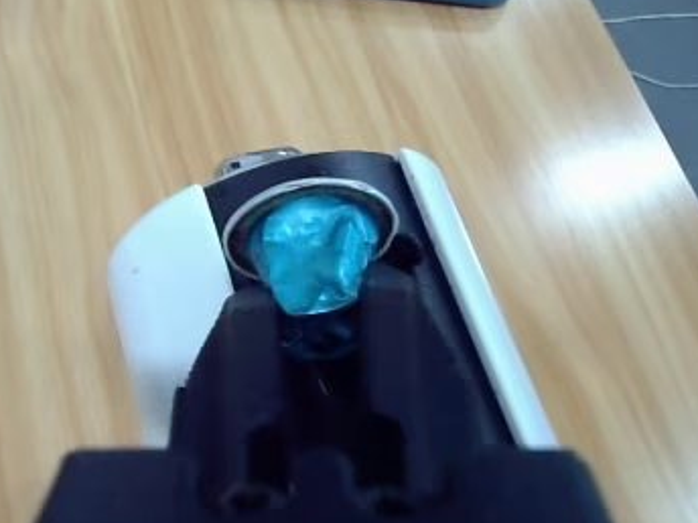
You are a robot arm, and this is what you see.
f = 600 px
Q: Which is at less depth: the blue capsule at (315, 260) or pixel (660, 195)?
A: That's the blue capsule at (315, 260).
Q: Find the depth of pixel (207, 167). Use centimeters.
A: Its depth is about 38.3 cm.
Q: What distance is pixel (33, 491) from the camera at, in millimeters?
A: 287 mm or so.
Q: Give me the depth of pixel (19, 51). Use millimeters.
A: The camera is 384 mm from pixel (19, 51).
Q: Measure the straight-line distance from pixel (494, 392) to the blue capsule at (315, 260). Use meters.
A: 0.050 m or so.
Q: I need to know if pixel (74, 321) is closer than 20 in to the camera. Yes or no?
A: yes
